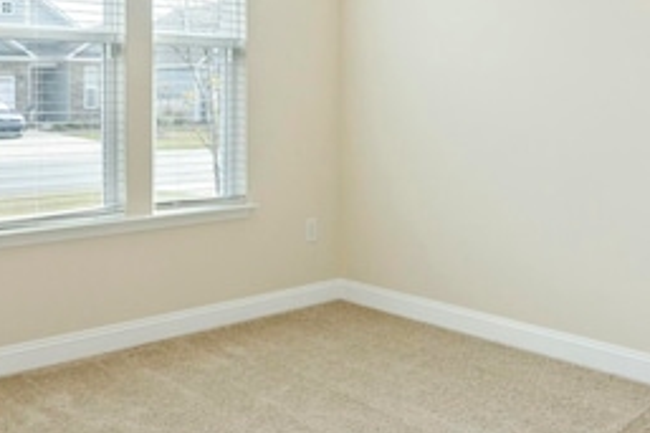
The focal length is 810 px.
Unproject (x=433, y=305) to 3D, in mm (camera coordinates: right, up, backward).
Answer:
(546, -436, -4317)

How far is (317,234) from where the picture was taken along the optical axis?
15.3 ft

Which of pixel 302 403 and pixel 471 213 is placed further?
pixel 471 213

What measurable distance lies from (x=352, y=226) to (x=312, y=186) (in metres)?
0.34

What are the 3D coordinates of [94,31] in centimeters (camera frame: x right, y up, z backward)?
(-105, 84, -355)

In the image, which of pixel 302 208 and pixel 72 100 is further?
pixel 302 208

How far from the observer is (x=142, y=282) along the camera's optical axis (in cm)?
387

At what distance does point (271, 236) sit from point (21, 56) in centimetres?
167

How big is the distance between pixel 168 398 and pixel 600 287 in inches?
74.5

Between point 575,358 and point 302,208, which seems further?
point 302,208

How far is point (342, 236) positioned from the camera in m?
4.78

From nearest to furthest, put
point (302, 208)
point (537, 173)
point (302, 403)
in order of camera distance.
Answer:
point (302, 403) → point (537, 173) → point (302, 208)

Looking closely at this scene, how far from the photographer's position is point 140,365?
11.8 ft

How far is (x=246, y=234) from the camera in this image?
4.29m

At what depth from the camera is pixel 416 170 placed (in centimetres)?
433

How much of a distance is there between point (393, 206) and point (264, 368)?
4.22ft

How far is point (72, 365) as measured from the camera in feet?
11.7

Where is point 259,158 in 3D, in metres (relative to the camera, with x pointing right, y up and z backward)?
(-0.36, 0.32, -4.31)

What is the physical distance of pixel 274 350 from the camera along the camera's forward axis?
385 centimetres

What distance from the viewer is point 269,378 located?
11.5 ft

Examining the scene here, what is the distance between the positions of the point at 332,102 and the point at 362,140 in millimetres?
292

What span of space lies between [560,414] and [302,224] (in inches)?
72.3

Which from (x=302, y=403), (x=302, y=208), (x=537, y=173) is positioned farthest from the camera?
(x=302, y=208)
